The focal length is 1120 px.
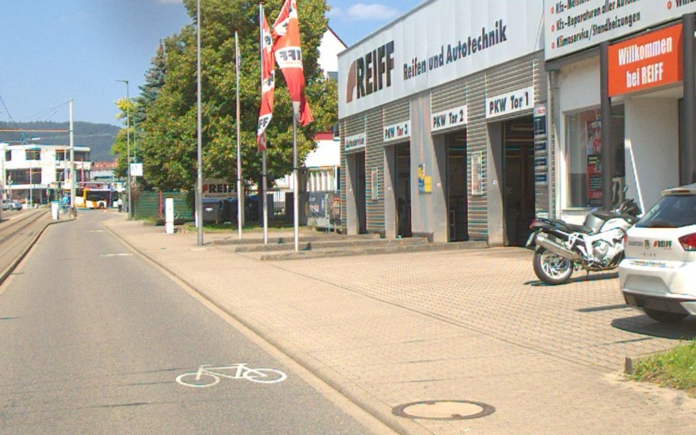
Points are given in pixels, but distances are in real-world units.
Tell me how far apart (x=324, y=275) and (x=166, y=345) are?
29.7ft

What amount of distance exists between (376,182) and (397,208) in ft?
5.99

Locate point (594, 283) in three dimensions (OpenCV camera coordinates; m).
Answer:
(3.58, 0.91, 16.26)

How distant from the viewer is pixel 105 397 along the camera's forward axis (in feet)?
29.4

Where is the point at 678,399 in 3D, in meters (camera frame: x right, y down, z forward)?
(2.34, 1.23, 7.93)

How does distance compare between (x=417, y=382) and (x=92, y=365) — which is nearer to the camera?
(x=417, y=382)

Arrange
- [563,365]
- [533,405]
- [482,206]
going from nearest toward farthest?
[533,405] < [563,365] < [482,206]

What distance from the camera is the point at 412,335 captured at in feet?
39.7

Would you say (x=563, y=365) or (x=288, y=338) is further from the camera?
(x=288, y=338)

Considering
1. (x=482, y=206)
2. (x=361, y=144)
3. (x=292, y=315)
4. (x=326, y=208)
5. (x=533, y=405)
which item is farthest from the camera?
(x=326, y=208)

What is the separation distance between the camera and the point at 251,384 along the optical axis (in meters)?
9.70

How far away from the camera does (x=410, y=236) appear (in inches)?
1321

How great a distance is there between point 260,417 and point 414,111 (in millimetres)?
26912

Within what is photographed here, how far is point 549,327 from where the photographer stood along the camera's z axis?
12.2 metres

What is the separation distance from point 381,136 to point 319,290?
20.4 m

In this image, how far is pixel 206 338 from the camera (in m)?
12.9

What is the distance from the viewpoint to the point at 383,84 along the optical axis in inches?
1470

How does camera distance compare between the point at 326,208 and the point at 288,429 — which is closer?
the point at 288,429

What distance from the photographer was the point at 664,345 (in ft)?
33.6

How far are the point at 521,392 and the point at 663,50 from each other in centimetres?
1214

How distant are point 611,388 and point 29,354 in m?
6.48

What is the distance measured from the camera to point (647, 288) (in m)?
11.0

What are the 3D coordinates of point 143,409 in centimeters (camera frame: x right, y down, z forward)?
(-154, 138, 848)
